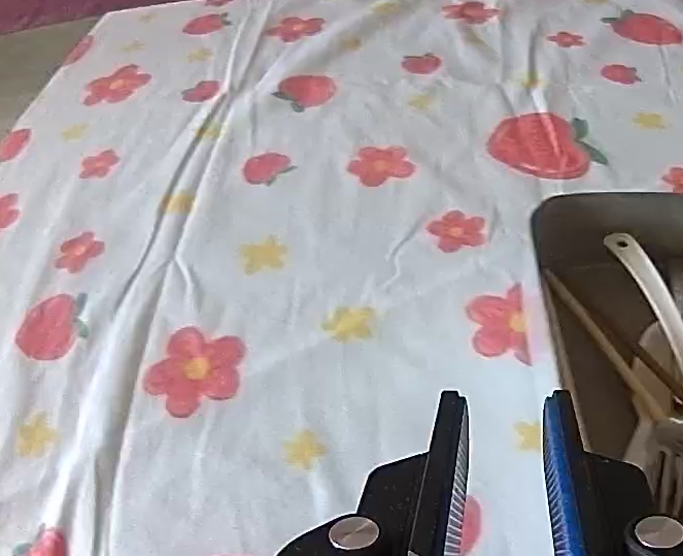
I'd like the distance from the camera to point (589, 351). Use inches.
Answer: 11.8 in
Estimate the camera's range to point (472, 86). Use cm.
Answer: 48.1 cm
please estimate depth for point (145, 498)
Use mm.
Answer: 278 mm
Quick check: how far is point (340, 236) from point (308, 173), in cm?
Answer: 6.6 cm
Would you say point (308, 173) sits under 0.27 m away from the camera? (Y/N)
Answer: N
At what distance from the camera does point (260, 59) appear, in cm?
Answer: 54.4 cm
